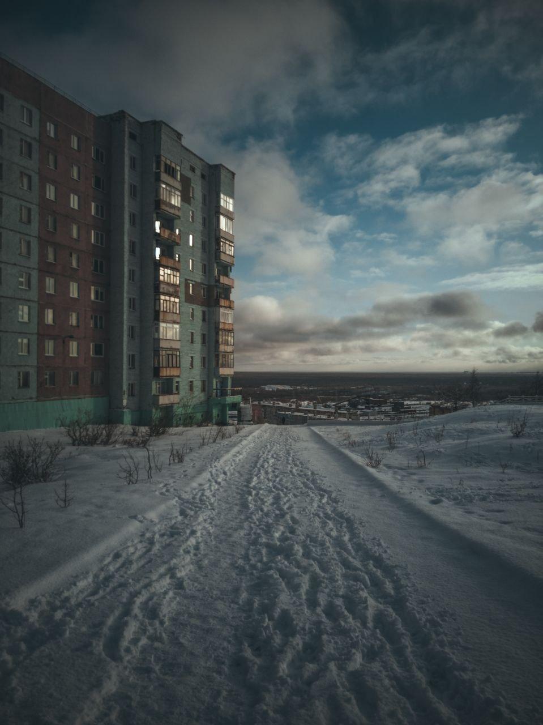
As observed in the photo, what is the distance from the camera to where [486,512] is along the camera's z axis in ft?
20.4

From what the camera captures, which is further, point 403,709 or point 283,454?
point 283,454

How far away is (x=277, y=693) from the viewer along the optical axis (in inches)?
107

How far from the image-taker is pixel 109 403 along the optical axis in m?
29.3

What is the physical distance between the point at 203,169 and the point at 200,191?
8.99 feet

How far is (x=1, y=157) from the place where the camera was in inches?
874

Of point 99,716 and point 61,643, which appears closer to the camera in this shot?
point 99,716

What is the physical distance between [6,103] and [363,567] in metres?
32.7

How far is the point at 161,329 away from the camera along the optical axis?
31.0 meters

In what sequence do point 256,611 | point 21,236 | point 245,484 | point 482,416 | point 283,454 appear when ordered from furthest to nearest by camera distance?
point 21,236 → point 482,416 → point 283,454 → point 245,484 → point 256,611

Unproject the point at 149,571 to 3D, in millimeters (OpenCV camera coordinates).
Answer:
(-1591, 2715, 4422)

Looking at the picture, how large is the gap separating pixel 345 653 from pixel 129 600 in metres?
2.39

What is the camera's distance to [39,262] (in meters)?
24.2

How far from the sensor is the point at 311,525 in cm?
603

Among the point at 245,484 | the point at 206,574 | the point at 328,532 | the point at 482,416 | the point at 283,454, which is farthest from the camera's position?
the point at 482,416

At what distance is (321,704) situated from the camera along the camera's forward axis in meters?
2.63

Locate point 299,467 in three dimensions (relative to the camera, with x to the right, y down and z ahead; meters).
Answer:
(0.91, 3.35, 10.91)

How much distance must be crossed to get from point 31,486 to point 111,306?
964 inches

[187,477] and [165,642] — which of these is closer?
[165,642]

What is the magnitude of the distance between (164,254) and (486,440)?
3098 cm

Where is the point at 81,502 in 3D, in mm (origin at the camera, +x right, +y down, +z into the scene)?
(-3724, 2740, 6672)

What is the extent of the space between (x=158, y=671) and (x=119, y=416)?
94.0 ft

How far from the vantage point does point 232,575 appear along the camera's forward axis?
4426mm
